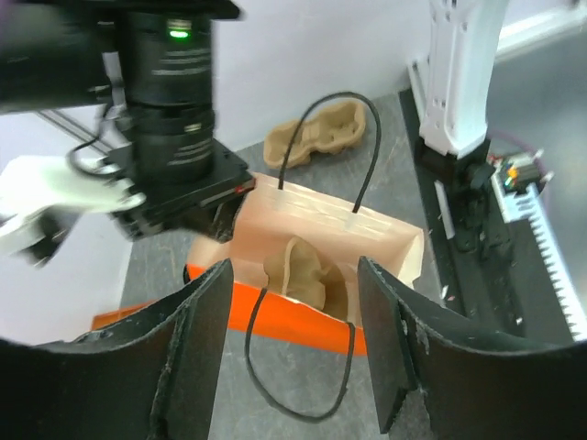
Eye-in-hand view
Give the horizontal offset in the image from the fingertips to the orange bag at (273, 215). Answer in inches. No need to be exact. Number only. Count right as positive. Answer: -1
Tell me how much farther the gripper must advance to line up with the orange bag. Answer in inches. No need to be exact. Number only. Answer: 6
